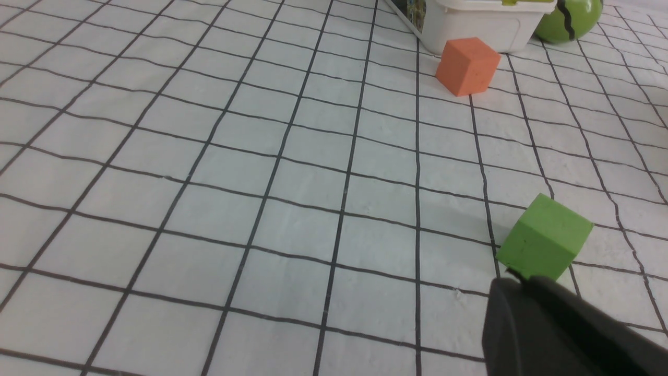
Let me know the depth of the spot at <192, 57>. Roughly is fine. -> 0.40m
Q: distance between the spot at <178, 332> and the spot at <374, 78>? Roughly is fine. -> 0.28m
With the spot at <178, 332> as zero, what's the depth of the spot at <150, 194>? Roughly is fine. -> 0.06m
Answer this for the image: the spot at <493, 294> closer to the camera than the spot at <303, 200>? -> Yes
